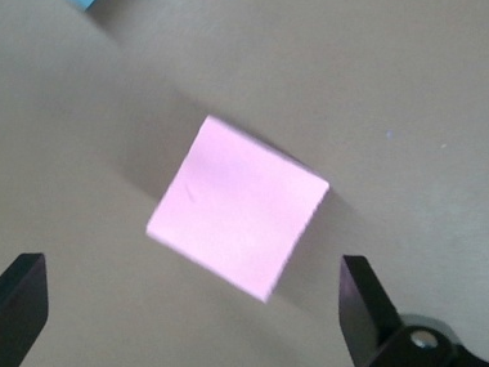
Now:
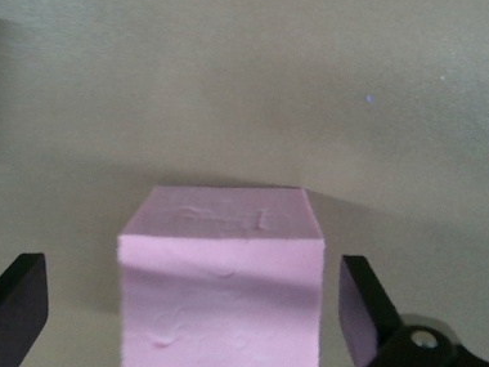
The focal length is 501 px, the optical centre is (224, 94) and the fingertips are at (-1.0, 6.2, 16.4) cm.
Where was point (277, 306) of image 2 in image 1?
[278, 212]
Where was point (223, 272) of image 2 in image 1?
[256, 173]
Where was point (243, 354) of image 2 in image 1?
[243, 233]
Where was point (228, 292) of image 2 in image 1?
[253, 188]
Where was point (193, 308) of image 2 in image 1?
[225, 187]
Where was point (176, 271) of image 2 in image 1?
[229, 158]
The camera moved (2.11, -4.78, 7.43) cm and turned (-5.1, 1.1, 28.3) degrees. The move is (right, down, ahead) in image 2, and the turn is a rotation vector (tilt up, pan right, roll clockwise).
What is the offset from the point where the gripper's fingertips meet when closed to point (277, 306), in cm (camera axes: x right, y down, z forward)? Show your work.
Same point in image 1: (278, 212)
Lens distortion: small
Without the rotation = (278, 212) rotated by (5.1, -1.1, -28.3) degrees = (306, 131)
Shift in y = 131 - 306 = -175 px
Pixels from centre = 131 - 94 = 37 px
Depth = (focal length × move down - pixels from centre × move ahead) / shift = (501 × (-4.78) - 37 × 7.43) / (-175) = (-2394.78 - 274.91) / (-175) = -2669.69 / (-175) = 15.3 cm
Right of the camera = (x - centre x) × depth / focal length = (277 - 224) × 15.3 / 501 = 1.6 cm
Down from the camera = (y - centre y) × depth / focal length = (306 - 94) × 15.3 / 501 = 6.5 cm
From the fingertips = (right, down, depth) - fingertips = (1.6, 6.5, 15.3) - (-1.0, 6.2, 16.4) = (2.6, 0.3, -1.1) cm
Between the fingers? maybe
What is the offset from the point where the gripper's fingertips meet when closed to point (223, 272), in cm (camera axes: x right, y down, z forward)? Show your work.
Same point in image 1: (256, 173)
Lens distortion: small
Without the rotation = (256, 173) rotated by (5.1, -1.1, -28.3) degrees = (269, 108)
Shift in y = 108 - 272 = -164 px
Pixels from centre = 108 - 94 = 14 px
Depth = (focal length × move down - pixels from centre × move ahead) / shift = (501 × (-4.78) - 14 × 7.43) / (-164) = (-2394.78 - 104.02) / (-164) = -2498.8 / (-164) = 15.2 cm
Right of the camera = (x - centre x) × depth / focal length = (223 - 224) × 15.2 / 501 = 0.0 cm
Down from the camera = (y - centre y) × depth / focal length = (272 - 94) × 15.2 / 501 = 5.4 cm
From the fingertips = (right, down, depth) - fingertips = (0.0, 5.4, 15.2) - (-1.0, 6.2, 16.4) = (1.0, -0.8, -1.2) cm
Between the fingers? yes
